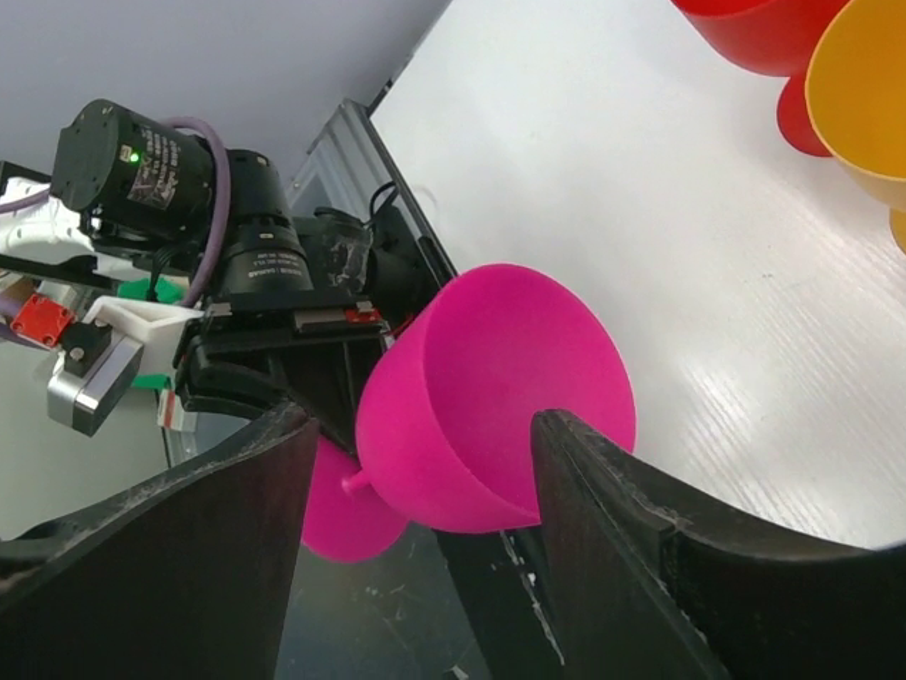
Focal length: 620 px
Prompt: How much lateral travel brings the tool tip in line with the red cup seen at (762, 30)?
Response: Just about 14.5 centimeters to the right.

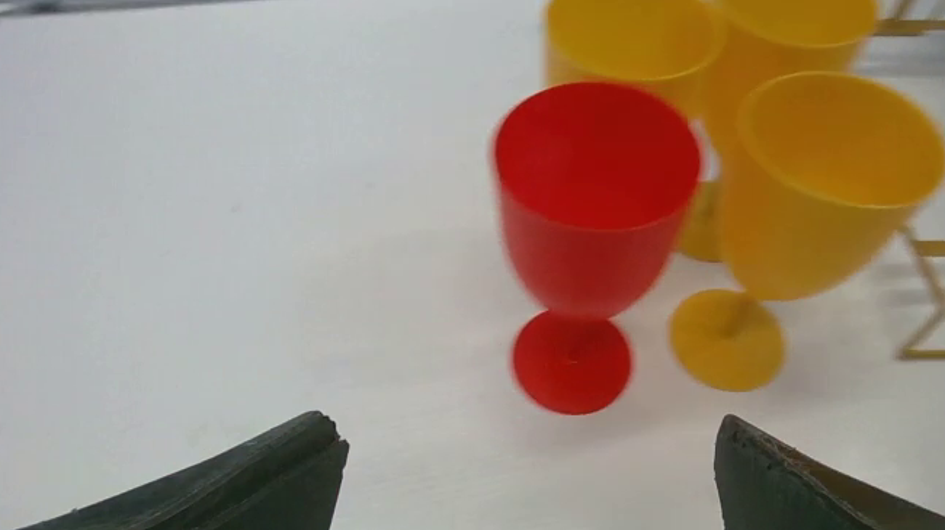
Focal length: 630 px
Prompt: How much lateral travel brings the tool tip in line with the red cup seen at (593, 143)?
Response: Just about 2.4 centimeters to the right.

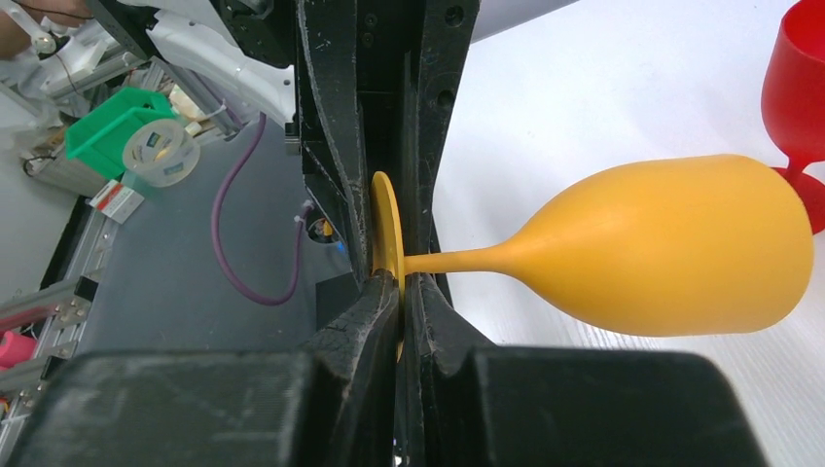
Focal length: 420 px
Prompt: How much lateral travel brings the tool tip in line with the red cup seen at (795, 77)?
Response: Just about 23.3 centimeters to the right.

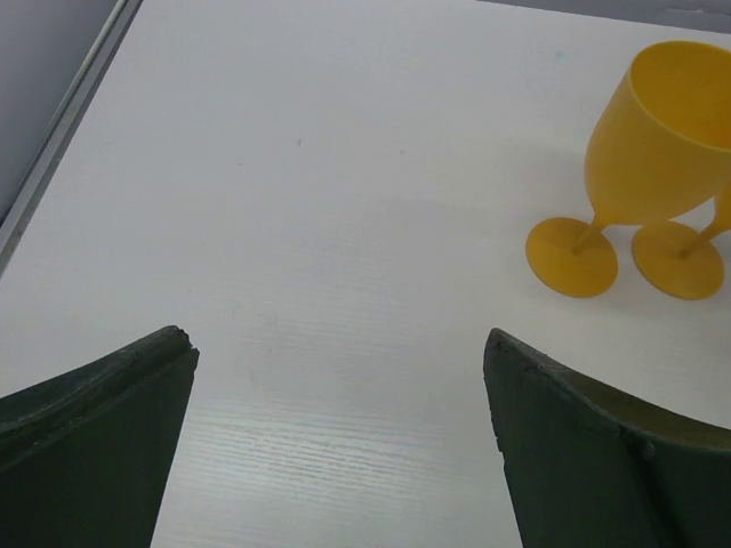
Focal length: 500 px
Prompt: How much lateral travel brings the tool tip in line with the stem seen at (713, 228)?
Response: Just about 25.9 centimeters to the right.

